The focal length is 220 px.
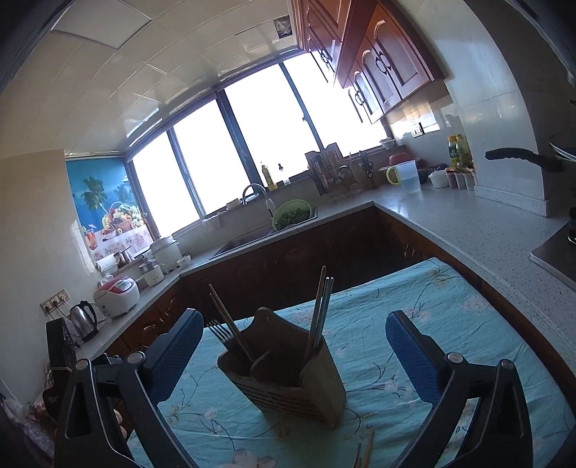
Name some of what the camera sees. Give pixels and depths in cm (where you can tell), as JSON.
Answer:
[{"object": "kettle", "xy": [84, 320]}, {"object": "dish rack", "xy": [334, 172], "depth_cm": 145.6}, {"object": "green colander", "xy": [291, 214], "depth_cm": 151.1}, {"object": "fork", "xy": [217, 332]}, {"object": "rice cooker", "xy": [117, 295], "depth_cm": 94.3}]

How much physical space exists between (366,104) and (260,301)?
4.958 ft

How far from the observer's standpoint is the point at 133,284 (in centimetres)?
108.4

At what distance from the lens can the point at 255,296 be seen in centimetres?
141.0

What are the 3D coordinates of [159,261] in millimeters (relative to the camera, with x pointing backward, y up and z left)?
(-1609, -128, 1108)

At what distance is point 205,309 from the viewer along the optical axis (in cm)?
150.1

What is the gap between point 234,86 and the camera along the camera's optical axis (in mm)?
1588

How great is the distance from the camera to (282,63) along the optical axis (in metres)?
1.490

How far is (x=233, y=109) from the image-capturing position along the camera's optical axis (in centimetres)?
166.5

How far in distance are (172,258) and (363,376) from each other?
1760 millimetres

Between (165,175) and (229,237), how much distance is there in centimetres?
97.5

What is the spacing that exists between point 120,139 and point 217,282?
1867mm

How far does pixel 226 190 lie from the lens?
1900mm

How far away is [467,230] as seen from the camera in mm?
436

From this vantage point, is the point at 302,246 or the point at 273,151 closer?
the point at 302,246

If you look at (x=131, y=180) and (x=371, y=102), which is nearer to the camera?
(x=371, y=102)

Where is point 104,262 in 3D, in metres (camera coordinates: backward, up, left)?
(-1.267, -0.129, 1.477)

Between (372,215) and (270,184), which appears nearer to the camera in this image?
(372,215)
